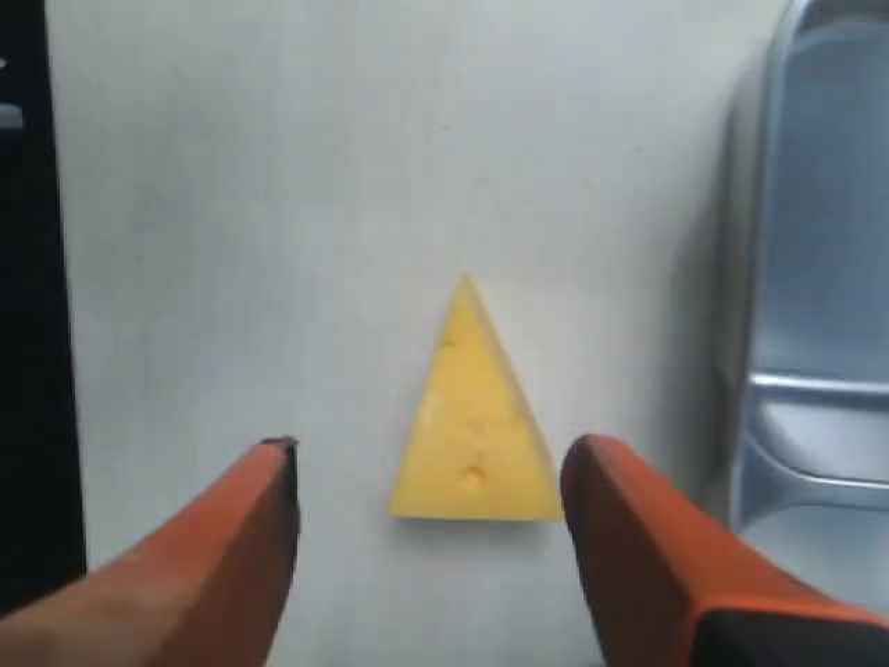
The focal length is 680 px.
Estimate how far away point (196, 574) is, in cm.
7.5
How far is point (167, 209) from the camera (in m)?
0.218
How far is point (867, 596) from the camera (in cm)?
21.3
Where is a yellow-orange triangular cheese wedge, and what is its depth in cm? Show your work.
Pixel: (467, 432)
Opposite edges: (474, 520), (479, 295)
Apparent size = sqrt((479 - 474)^2 + (520 - 295)^2) = 225 px
True size: about 6.6 cm
Depth = focal length * true size / apparent size = 680 * 6.6 / 225 = 19.9 cm
